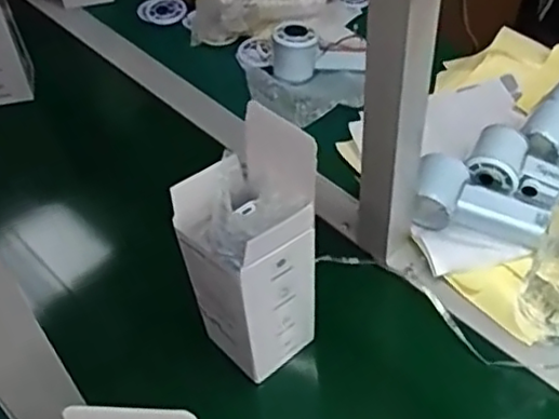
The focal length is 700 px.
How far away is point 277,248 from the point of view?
516 millimetres

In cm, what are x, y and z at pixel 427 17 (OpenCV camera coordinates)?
(10.7, -13.9, 50.5)

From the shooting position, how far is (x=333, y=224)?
71.8cm

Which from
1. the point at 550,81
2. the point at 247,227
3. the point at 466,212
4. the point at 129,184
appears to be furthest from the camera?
the point at 129,184

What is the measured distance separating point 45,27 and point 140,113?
28.6 centimetres

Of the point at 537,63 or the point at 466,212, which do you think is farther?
the point at 537,63

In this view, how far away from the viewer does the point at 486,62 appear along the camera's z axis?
83.3 centimetres

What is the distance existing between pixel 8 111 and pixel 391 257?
956mm

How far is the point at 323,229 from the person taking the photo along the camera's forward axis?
704mm

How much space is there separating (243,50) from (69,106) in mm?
569

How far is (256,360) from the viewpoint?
23.59 inches

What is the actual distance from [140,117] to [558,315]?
0.997 meters

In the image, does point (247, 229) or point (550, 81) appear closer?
point (247, 229)

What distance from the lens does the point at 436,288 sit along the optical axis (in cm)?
66.9

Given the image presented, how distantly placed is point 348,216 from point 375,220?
5.2cm

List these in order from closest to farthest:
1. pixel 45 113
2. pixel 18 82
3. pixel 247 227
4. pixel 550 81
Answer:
pixel 247 227, pixel 550 81, pixel 18 82, pixel 45 113

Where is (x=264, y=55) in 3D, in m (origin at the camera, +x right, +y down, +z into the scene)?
(-0.019, -0.199, 0.908)

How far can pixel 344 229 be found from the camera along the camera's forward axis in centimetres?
72.3

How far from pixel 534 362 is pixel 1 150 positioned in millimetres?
1185

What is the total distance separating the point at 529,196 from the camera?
69.6 cm

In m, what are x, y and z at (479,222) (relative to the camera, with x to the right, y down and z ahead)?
(0.196, 0.013, 0.682)

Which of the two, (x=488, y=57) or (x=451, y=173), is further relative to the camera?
(x=488, y=57)

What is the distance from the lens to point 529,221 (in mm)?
677
